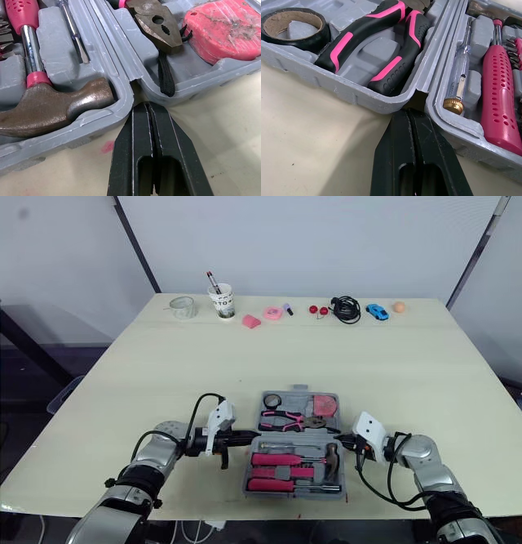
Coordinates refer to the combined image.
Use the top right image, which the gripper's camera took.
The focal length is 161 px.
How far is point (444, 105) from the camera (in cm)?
9.3
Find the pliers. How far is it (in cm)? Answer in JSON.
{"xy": [399, 57], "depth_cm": 9.8}
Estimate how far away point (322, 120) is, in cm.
8.8
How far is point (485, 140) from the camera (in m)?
0.08
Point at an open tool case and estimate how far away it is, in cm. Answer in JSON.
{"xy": [357, 98], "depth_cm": 8.5}
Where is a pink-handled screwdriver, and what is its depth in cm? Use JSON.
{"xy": [501, 93], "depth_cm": 10.1}
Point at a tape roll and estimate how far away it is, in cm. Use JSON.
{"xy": [318, 38], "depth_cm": 10.1}
